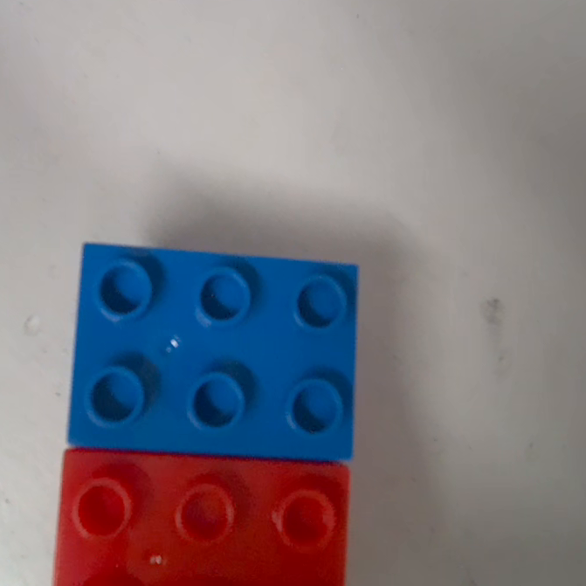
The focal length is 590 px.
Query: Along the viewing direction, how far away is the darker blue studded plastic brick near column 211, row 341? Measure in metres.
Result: around 0.085 m
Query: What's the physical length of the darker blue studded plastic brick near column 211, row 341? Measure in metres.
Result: around 0.040 m
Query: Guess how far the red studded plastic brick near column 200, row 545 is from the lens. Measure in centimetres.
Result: around 8.3 cm
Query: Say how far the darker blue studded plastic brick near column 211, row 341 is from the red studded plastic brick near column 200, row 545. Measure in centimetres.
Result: around 2.7 cm
